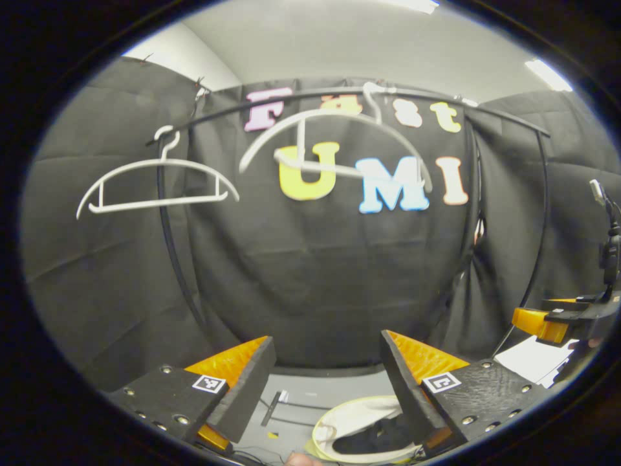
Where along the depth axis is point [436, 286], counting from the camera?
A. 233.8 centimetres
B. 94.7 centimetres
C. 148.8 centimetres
B
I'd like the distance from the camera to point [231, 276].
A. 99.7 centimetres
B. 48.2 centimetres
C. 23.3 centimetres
A
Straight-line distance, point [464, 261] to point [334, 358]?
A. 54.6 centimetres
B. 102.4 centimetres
B
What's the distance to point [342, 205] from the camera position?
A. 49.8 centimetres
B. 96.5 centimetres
B
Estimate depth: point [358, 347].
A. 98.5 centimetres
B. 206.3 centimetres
A
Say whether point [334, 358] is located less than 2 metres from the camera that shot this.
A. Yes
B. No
A
